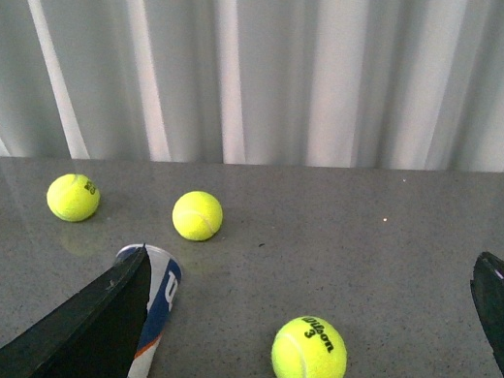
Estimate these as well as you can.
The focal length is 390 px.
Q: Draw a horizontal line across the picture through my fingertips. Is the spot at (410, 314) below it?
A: Yes.
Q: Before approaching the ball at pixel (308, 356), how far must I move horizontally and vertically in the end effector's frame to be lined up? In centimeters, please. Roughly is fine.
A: It's 2 centimeters to the right and 23 centimeters down in the gripper's frame.
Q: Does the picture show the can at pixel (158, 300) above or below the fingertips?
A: In the picture, the can at pixel (158, 300) is below the fingertips.
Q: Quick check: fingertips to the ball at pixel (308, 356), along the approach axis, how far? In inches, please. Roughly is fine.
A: 5 inches from the fingertips.
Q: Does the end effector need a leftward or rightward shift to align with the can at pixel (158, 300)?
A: Left.
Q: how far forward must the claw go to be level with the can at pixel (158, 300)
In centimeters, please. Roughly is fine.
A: Close to 20 centimeters.
